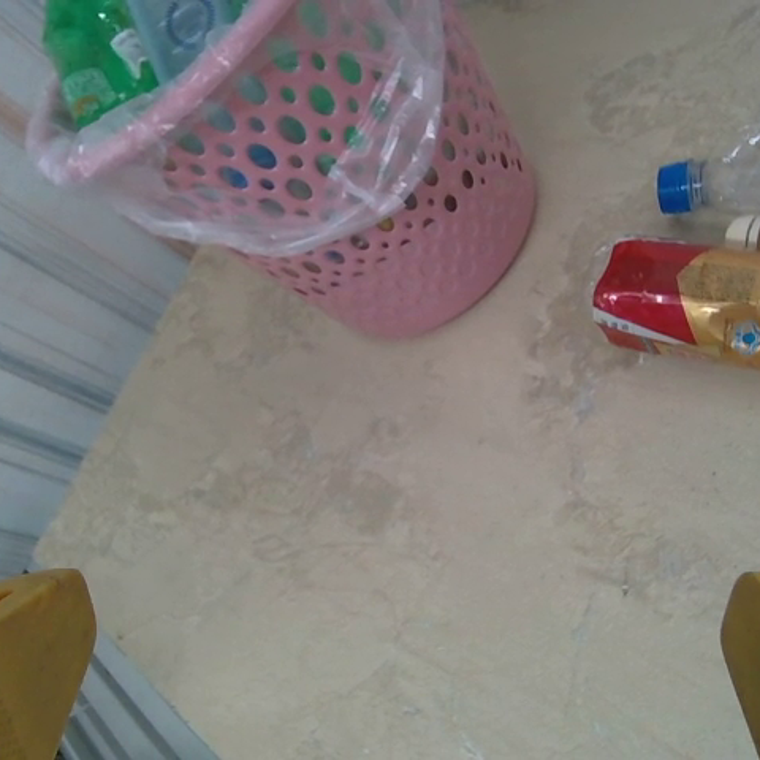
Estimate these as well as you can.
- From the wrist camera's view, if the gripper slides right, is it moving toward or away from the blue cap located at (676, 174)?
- Toward
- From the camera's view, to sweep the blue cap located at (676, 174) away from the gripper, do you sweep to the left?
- No
